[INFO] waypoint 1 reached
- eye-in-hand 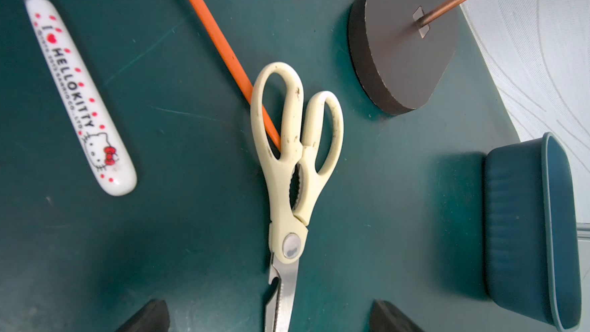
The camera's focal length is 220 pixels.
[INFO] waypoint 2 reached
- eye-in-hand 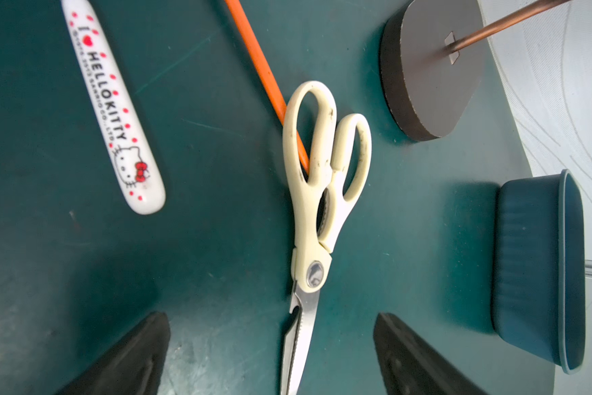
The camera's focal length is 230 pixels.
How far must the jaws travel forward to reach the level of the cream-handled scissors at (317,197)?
approx. 2.5in
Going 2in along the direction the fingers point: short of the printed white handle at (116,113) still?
no
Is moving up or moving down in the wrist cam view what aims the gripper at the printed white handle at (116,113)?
up
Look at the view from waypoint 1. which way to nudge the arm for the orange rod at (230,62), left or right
left
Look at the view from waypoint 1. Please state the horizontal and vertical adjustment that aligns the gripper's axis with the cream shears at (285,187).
0.4in to the right / 0.9in up
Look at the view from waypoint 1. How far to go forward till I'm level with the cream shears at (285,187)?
approx. 2.5in
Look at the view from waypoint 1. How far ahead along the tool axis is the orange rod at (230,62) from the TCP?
approx. 3.6in
